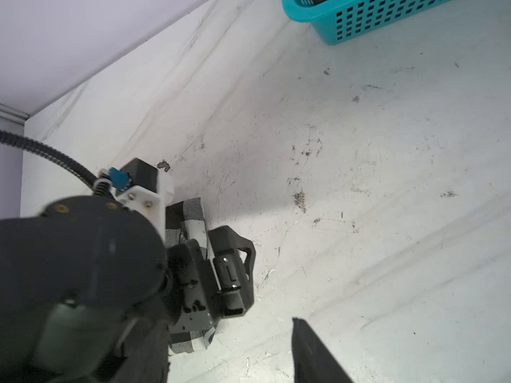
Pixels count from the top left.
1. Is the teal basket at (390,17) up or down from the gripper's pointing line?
up
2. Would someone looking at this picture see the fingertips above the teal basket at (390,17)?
no
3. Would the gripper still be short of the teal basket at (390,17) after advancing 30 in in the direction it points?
no
